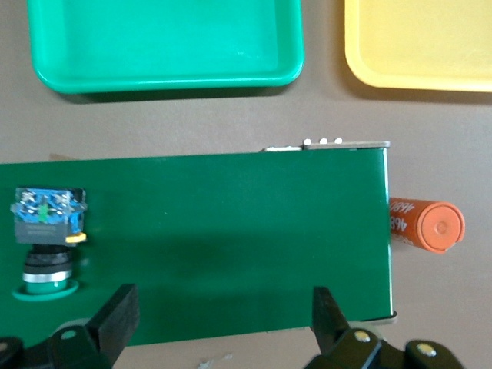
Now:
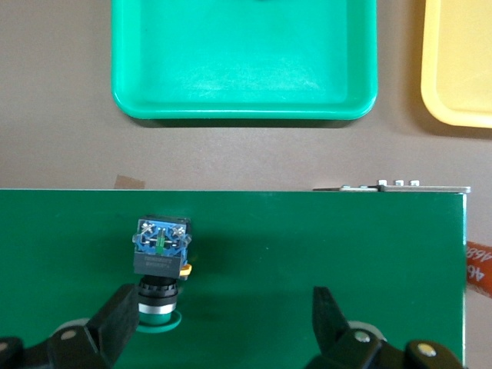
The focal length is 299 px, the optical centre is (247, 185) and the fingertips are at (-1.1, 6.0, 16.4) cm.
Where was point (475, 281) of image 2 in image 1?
[400, 232]
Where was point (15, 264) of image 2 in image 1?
out of view
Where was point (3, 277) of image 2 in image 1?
out of view
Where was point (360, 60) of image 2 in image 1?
[287, 27]
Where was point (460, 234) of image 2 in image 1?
[383, 189]
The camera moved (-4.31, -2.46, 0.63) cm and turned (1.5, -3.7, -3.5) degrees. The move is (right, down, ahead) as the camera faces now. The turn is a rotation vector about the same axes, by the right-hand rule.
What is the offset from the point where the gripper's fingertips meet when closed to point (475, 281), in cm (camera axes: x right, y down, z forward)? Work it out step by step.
Match in image 1: (400, 232)
Lens distortion: small
With the camera's turn undone = (400, 232) rotated by (-1.5, 3.7, 3.5) degrees = (422, 252)
Parallax in x = 422 - 475 = -53 px
Pixels from centre = 422 - 247 = 175 px
Depth = (focal length × move right - pixels from centre × move ahead) / parallax = (299 × (-4.31) - 175 × 0.63) / (-53) = (-1288.69 - 110.25) / (-53) = -1398.94 / (-53) = 26.4 cm
Right of the camera ≈ 20.4 cm
Down from the camera ≈ 8.6 cm
From the fingertips = (right, down, depth) - fingertips = (20.4, 8.6, 26.4) - (-1.1, 6.0, 16.4) = (21.5, 2.6, 10.0) cm
Between the fingers? no
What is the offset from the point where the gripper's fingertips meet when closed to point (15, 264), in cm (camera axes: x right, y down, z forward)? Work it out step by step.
Match in image 1: out of view, so can't triangulate
Estimated depth ≈ 22.1 cm
Right of the camera ≈ -17.4 cm
Down from the camera ≈ 5.9 cm
From the fingertips = (right, down, depth) - fingertips = (-17.4, 5.9, 22.1) - (-1.1, 6.0, 16.4) = (-16.3, -0.1, 5.7) cm
Between the fingers? no
